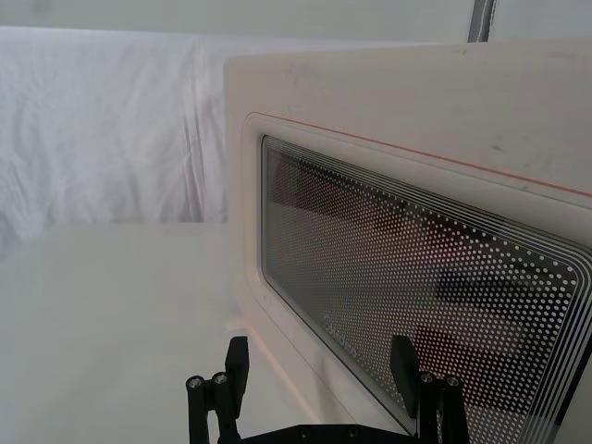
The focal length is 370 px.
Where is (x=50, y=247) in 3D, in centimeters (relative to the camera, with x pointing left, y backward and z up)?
(36.6, -53.6, -3.6)

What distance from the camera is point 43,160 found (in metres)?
0.647

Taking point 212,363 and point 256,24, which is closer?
point 212,363

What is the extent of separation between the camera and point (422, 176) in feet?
0.544

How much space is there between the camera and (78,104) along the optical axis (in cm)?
61.9

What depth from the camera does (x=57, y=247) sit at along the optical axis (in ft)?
1.761

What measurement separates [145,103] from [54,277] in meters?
0.325

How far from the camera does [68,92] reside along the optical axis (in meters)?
0.612

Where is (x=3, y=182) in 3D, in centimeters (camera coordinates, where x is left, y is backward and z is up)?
(53.3, -65.6, 7.3)

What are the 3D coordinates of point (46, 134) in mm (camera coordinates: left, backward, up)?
(438, -631, 154)

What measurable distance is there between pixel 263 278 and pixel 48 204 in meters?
0.565

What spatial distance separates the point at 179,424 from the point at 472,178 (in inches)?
10.71

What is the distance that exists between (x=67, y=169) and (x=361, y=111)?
0.655 m

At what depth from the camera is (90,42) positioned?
594 millimetres

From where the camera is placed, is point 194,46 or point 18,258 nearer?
point 18,258

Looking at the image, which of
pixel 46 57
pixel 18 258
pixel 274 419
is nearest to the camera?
pixel 274 419

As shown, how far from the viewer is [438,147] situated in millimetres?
146

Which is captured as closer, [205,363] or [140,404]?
[140,404]

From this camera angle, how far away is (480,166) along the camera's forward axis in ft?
0.435

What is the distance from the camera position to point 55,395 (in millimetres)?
301

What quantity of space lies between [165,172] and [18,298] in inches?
12.63

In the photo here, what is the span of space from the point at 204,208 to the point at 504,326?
2.023ft

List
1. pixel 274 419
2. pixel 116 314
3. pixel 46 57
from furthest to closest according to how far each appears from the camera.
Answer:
pixel 46 57
pixel 116 314
pixel 274 419
